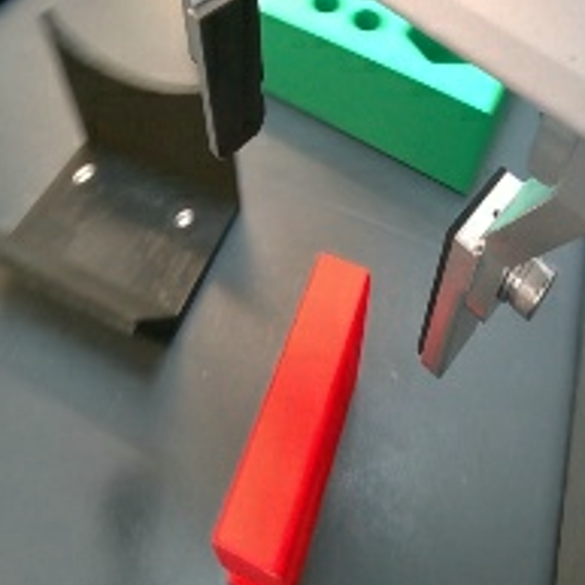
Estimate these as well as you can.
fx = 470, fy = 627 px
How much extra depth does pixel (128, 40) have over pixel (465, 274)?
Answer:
by 29.3 cm
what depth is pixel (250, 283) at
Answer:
That's 28.0 cm.
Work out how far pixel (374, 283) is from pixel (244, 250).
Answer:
Estimated: 8.1 cm.
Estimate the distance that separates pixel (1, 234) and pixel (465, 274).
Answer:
It's about 26.9 cm.
